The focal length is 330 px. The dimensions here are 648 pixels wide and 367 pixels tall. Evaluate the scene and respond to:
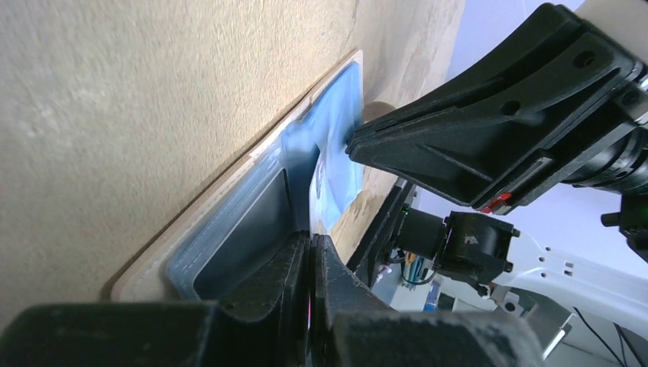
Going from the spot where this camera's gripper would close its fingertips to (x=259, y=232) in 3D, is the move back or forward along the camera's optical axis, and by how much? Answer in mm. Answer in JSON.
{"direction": "back", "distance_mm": 20}

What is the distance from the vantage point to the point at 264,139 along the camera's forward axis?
122 millimetres

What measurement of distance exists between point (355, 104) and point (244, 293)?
0.13 metres

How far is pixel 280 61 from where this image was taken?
0.12m

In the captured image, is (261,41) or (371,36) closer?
(261,41)

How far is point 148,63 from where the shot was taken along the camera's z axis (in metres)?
0.07

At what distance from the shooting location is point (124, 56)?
0.07 m

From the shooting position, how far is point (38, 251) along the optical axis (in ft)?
0.21

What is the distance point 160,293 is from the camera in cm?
9.5

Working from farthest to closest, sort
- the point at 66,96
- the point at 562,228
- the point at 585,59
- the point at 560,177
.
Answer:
the point at 562,228, the point at 560,177, the point at 585,59, the point at 66,96

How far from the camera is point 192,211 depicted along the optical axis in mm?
98

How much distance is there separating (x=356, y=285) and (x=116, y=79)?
0.07 meters

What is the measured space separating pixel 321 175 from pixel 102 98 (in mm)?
105

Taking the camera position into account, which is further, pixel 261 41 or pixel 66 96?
pixel 261 41

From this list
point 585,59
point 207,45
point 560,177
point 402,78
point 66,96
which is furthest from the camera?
point 402,78

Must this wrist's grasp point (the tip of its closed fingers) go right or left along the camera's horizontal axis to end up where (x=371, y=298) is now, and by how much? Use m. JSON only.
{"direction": "right", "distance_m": 0.018}

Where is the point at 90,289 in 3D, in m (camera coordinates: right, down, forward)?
(-0.058, 0.025, 0.078)

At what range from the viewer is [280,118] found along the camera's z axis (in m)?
0.13

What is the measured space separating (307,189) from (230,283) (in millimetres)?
53

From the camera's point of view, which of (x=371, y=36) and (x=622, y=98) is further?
(x=371, y=36)

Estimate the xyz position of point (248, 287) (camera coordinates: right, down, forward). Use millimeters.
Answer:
(-21, 26, 85)

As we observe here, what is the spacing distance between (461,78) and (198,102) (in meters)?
0.14

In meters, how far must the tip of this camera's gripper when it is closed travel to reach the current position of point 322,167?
0.04

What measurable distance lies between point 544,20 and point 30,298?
22.1 cm

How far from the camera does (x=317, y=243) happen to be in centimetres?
12.9

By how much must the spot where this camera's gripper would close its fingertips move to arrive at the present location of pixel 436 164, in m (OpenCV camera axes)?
(0.070, -0.037, 0.042)

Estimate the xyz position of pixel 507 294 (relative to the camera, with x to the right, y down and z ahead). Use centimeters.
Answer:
(48.3, 29.4, 88.6)
